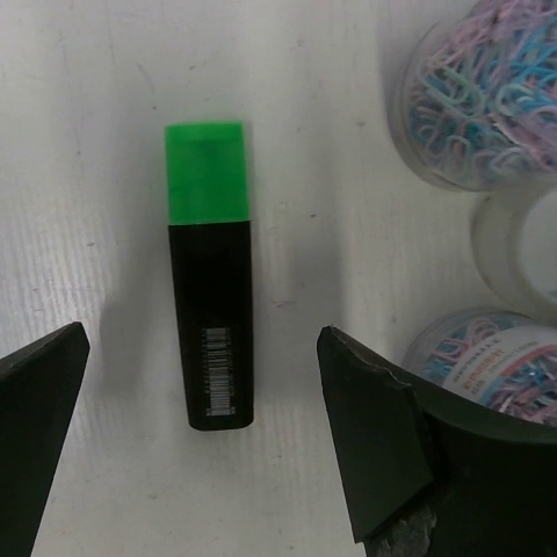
(1) Tell me the distance from the camera to the black barrel @ (203, 348). Measure in inches.
Solution: 6.0
(2) How far is the tape roll @ (540, 250) laterally from where the fingertips are in inches?
Solution: right 4.9
(3) If we only count the gripper's forward direction, how far is the tape roll @ (540, 250) from the fingertips in inches?
Solution: 1.3
